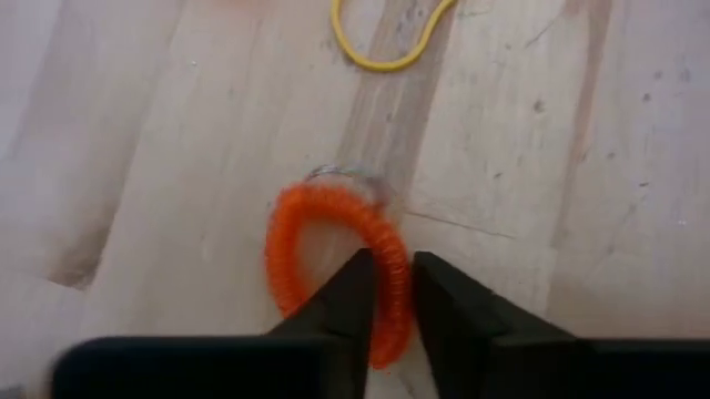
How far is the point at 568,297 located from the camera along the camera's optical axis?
0.093 meters

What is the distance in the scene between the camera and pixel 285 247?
0.093 meters

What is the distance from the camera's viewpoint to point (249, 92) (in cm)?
10.1

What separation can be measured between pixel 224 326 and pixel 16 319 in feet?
0.206

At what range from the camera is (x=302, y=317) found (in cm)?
6.4

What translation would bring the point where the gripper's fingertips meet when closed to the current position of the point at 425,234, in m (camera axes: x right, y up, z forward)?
(0.008, 0.010, -0.013)

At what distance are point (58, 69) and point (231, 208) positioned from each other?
68 mm

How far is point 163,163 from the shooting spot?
0.334ft

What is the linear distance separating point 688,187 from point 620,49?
1.60 inches

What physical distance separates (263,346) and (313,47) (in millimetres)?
88

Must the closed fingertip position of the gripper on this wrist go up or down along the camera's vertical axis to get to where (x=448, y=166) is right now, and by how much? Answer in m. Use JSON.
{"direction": "up", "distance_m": 0.028}

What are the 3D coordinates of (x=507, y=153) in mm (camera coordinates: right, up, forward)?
(40, 13, 96)

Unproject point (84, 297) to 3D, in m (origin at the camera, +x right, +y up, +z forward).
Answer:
(-0.078, -0.027, 0.101)

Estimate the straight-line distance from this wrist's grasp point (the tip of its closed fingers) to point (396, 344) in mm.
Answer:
27

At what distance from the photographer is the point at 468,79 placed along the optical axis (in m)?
0.098

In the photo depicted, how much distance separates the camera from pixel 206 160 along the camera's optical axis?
10.1cm

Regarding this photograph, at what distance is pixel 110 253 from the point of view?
0.333 feet

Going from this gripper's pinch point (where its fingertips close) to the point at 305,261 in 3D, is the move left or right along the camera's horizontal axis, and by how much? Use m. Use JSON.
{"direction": "left", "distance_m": 0.024}

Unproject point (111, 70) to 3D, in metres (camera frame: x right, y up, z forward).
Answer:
(-0.072, 0.039, 0.105)

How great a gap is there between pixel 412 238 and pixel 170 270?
67 millimetres

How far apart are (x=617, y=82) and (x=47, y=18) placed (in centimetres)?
16.5

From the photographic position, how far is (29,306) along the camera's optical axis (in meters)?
0.102
